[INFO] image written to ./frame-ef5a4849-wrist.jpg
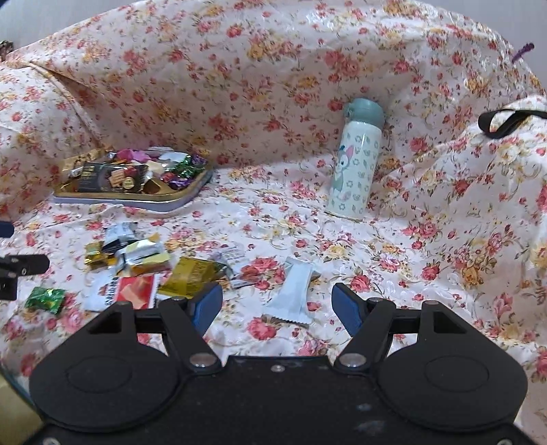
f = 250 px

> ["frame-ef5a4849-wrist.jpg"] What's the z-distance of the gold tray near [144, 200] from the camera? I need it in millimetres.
333mm
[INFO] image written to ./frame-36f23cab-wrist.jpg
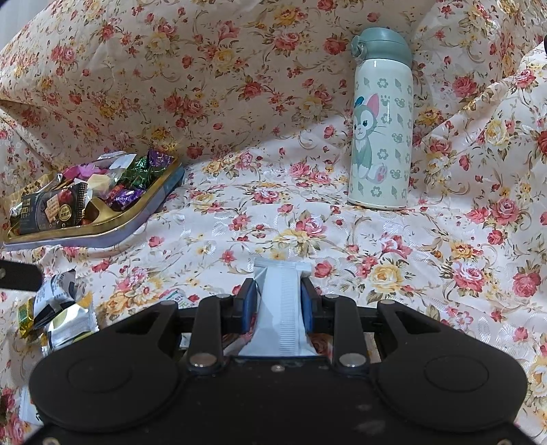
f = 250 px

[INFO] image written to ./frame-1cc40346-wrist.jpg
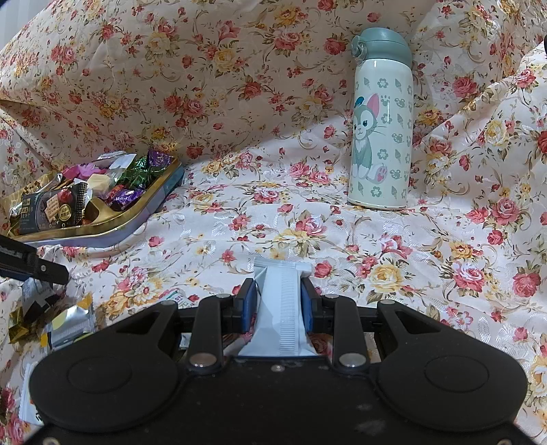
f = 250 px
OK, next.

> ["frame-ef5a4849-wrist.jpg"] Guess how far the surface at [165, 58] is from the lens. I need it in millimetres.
354mm
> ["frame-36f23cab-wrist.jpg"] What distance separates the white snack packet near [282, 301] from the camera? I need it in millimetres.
122mm
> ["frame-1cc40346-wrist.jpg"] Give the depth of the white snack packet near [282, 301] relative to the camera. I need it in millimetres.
121mm
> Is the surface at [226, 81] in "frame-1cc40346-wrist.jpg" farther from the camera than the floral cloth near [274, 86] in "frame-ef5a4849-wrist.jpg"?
no
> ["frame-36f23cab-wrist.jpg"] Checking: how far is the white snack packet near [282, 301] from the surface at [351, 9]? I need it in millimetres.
284mm
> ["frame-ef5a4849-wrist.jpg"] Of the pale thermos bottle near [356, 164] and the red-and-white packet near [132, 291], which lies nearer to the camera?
the red-and-white packet
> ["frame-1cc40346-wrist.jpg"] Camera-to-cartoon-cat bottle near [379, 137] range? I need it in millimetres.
218mm
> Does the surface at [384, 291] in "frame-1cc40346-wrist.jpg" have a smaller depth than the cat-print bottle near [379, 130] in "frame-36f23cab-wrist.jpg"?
yes
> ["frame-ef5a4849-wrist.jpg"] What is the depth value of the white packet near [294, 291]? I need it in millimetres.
224mm
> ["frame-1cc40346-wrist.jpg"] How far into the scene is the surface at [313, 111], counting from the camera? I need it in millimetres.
307mm
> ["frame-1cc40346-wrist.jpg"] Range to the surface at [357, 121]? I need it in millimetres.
233mm
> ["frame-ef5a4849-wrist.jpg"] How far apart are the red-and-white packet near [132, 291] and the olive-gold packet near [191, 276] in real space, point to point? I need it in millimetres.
65mm
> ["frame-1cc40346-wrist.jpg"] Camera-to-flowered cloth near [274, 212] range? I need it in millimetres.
238mm
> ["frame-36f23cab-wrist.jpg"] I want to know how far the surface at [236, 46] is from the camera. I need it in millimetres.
237mm
